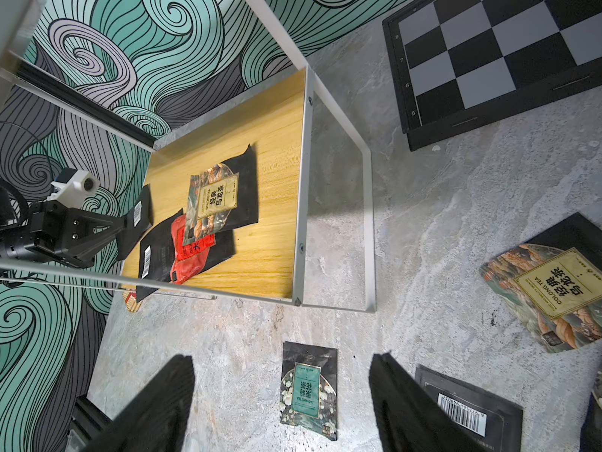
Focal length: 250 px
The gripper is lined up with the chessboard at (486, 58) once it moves 21.0 centimeters right and 11.2 centimeters up.
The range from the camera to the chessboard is 25.6 centimeters.
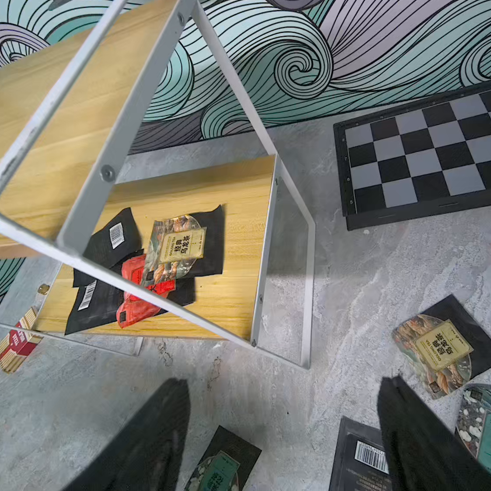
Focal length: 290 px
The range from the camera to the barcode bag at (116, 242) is 35.8 centimeters.
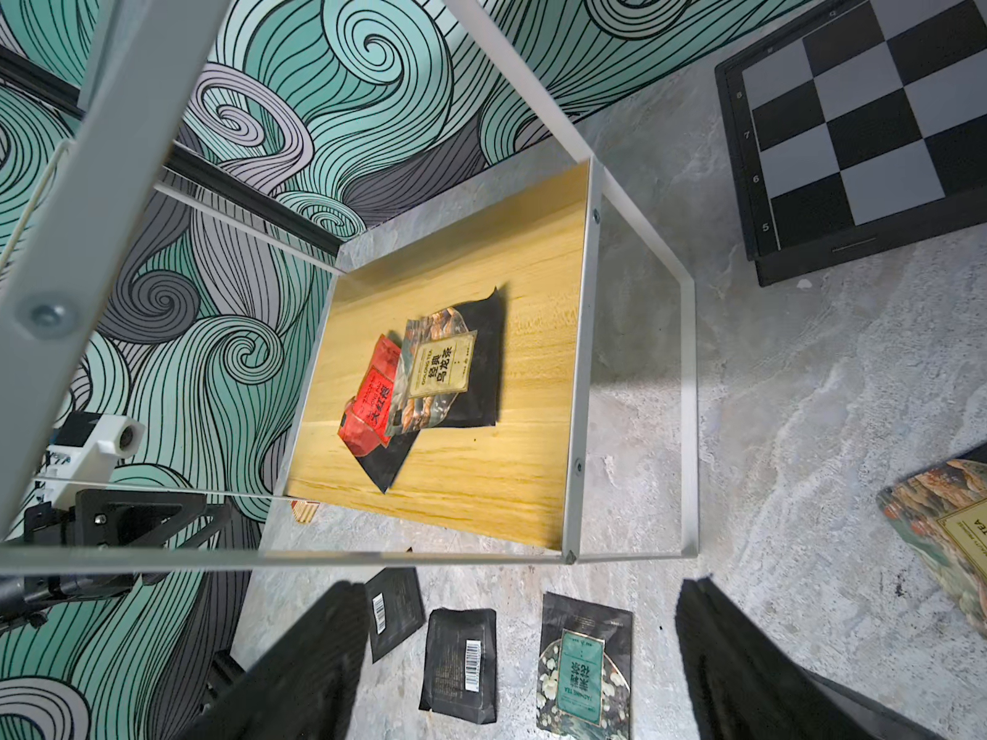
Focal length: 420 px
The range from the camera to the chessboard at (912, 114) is 24.7 centimeters.
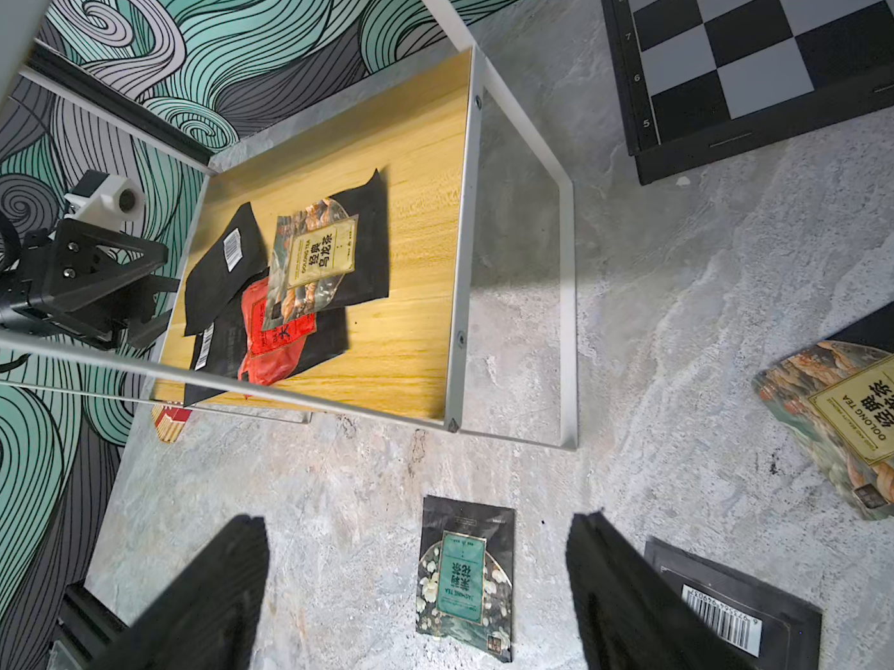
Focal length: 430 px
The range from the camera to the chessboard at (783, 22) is 26.6 centimeters.
